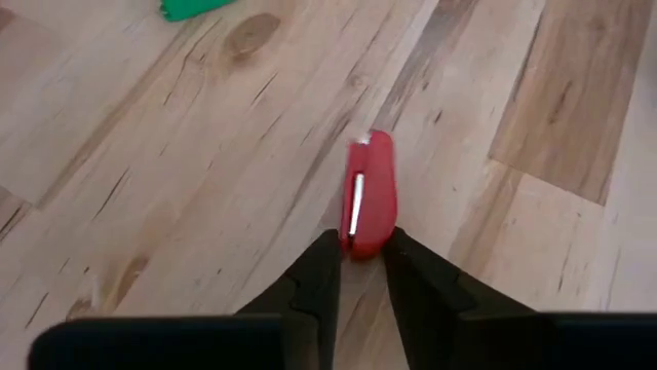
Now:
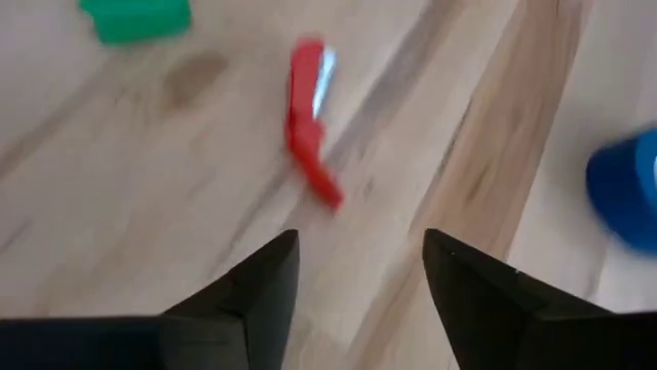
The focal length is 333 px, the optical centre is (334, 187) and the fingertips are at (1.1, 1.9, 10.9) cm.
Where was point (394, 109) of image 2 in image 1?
[457, 35]
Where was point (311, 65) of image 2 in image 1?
out of view
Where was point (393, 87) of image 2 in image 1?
[451, 15]
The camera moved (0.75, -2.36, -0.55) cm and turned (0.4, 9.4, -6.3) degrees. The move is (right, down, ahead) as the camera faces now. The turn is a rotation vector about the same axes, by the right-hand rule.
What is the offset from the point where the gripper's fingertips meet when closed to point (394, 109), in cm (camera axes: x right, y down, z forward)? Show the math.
Same point in image 1: (457, 35)
Lens distortion: small
Corrected for the turn = (457, 35) rotated by (-0.4, -9.4, 6.3) degrees = (412, 56)
Parallax in y = 56 - 109 = -53 px
Pixels from centre = 56 - 187 = -131 px
Depth = (focal length * move down - pixels from centre * move ahead) / parallax = (333 * (-2.36) - (-131) * (-0.55)) / (-53) = (-785.88 - 72.05) / (-53) = -857.93 / (-53) = 16.2 cm
Right of the camera = (x - centre x) * depth / focal length = (394 - 334) * 16.2 / 333 = 2.9 cm
Down from the camera = (y - centre y) * depth / focal length = (109 - 187) * 16.2 / 333 = -3.8 cm
From the fingertips = (right, down, depth) - fingertips = (2.9, -3.8, 16.2) - (1.1, 1.9, 10.9) = (1.8, -5.7, 5.3) cm
Would closing now pinch that exact spot? no
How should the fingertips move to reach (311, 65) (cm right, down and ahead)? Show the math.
Same point in image 1: out of view, so can't triangulate
Depth: about 14.6 cm
Right of the camera = (x - centre x) * depth / focal length = (311 - 334) * 14.6 / 333 = -1.0 cm
Down from the camera = (y - centre y) * depth / focal length = (65 - 187) * 14.6 / 333 = -5.3 cm
From the fingertips = (right, down, depth) - fingertips = (-1.0, -5.3, 14.6) - (1.1, 1.9, 10.9) = (-2.1, -7.2, 3.7) cm
Would closing now pinch that exact spot? no
